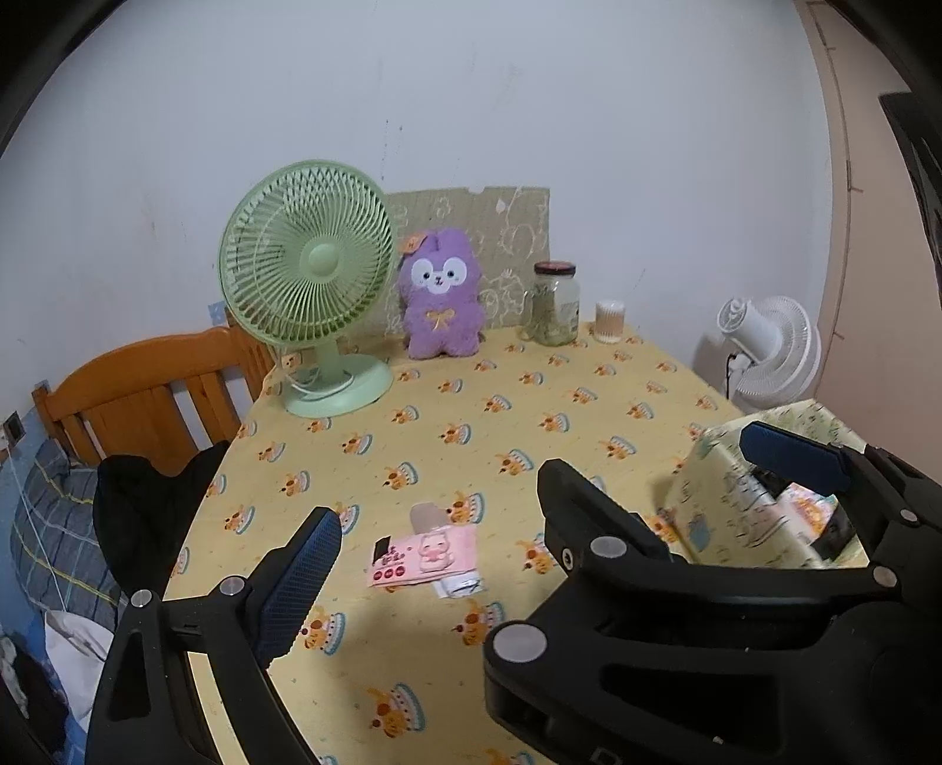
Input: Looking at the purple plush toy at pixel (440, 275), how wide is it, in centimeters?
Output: 12.2
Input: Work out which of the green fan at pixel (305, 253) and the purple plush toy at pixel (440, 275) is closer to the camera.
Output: green fan
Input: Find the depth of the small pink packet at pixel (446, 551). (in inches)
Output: 9.8
